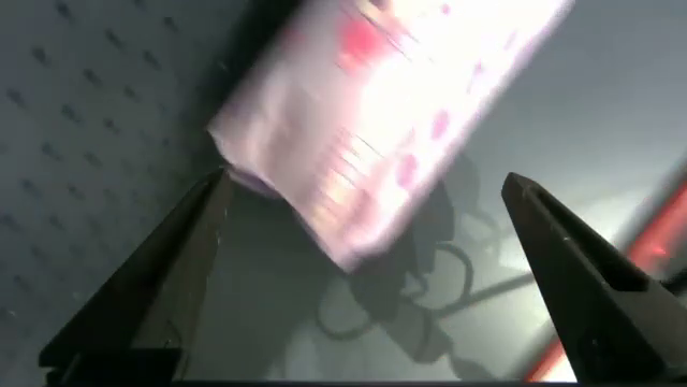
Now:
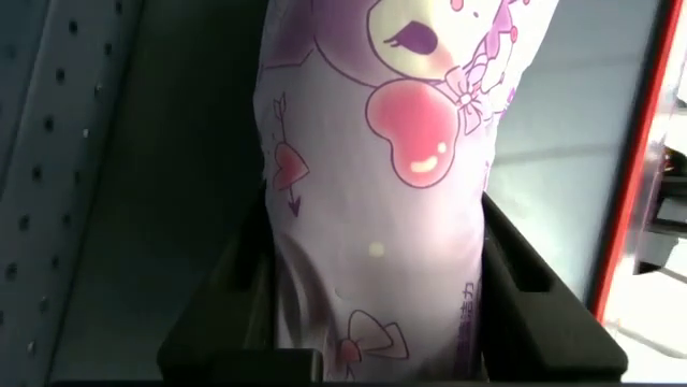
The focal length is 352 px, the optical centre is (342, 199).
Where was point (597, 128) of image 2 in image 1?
[641, 157]
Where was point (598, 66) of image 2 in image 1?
[666, 104]
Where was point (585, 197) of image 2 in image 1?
[605, 210]
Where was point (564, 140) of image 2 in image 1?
[605, 157]
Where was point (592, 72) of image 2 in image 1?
[657, 108]
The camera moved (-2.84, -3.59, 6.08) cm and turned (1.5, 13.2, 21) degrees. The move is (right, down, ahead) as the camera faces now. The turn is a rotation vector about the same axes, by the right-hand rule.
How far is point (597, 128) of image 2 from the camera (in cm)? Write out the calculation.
Match in image 1: (641, 157)
Lens distortion: small
Corrected for the turn = (641, 157) rotated by (-1.5, -13.2, -21) degrees = (496, 95)
Shift in x = 496 - 597 = -101 px
Pixels from centre = 496 - 342 = 154 px
Depth = (focal length · move right - pixels from centre · move ahead) / shift = (352 · (-2.84) - 154 · 6.08) / (-101) = (-999.68 - 936.32) / (-101) = -1936 / (-101) = 19.2 cm
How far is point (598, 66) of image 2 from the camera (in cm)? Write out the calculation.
Match in image 1: (666, 104)
Lens distortion: small
Corrected for the turn = (666, 104) rotated by (-1.5, -13.2, -21) degrees = (497, 47)
Shift in x = 497 - 598 = -101 px
Pixels from centre = 497 - 342 = 155 px
Depth = (focal length · move right - pixels from centre · move ahead) / shift = (352 · (-2.84) - 155 · 6.08) / (-101) = (-999.68 - 942.4) / (-101) = -1942.08 / (-101) = 19.2 cm
